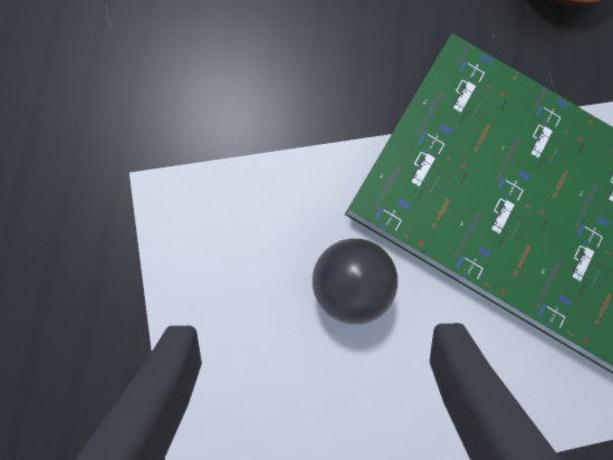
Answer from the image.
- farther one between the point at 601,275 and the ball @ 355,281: the point at 601,275
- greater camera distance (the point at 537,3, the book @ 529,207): the point at 537,3
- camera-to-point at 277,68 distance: 14 in
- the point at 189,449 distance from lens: 12 in
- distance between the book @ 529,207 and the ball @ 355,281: 6 in
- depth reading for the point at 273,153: 13 in
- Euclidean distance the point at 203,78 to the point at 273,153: 3 in
